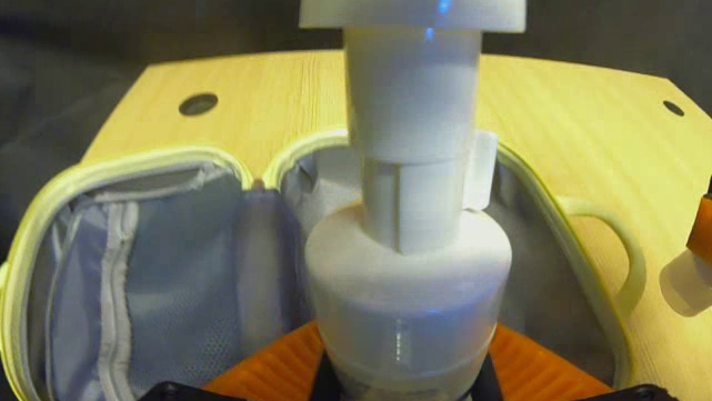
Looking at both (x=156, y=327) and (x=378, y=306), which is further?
(x=156, y=327)

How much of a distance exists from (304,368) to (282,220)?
121 millimetres

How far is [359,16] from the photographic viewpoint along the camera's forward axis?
50mm

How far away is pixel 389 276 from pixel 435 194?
2.2 cm

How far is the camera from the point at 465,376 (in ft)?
0.29

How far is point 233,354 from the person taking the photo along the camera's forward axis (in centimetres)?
16.3

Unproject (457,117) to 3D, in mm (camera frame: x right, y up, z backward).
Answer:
(18, 17, -61)

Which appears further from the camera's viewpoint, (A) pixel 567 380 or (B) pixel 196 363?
(B) pixel 196 363

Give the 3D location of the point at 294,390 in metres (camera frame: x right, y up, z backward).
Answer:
(-0.019, -0.061, -0.087)

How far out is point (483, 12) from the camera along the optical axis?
1.84 inches

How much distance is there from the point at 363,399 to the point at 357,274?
0.06 m

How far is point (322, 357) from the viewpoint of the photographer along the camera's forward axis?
107 mm

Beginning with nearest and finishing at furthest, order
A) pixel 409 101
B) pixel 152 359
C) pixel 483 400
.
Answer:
pixel 409 101 → pixel 483 400 → pixel 152 359

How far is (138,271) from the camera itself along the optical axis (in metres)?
0.19

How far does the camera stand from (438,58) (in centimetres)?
5.3

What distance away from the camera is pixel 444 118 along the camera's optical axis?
6.0 cm

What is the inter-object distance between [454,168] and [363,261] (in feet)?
0.10

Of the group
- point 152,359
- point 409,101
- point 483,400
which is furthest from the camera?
point 152,359

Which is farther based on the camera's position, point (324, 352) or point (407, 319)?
point (324, 352)

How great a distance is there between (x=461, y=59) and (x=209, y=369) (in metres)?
0.19

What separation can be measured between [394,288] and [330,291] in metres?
0.01

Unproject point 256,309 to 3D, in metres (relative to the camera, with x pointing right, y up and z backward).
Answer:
(-0.052, -0.063, -0.169)

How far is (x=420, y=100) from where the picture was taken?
0.06 metres
